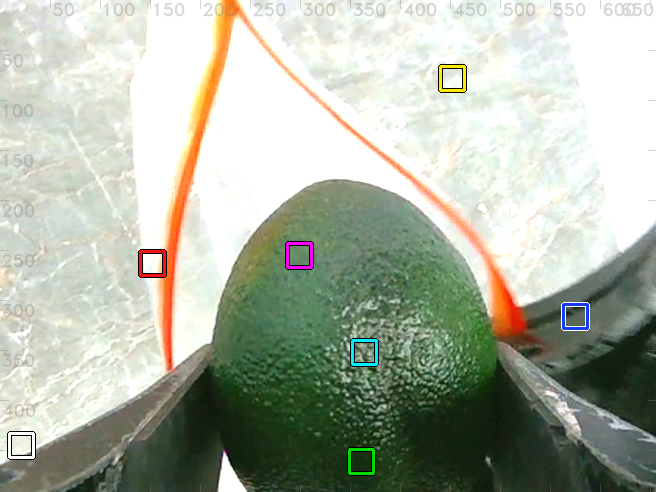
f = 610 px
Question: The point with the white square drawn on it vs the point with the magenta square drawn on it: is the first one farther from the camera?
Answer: yep

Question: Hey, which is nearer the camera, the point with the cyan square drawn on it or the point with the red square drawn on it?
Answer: point with the cyan square drawn on it

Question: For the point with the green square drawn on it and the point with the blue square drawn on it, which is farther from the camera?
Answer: point with the blue square drawn on it

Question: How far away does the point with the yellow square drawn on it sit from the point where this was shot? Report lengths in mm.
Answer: 546

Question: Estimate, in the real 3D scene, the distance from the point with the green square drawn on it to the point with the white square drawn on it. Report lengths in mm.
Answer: 243

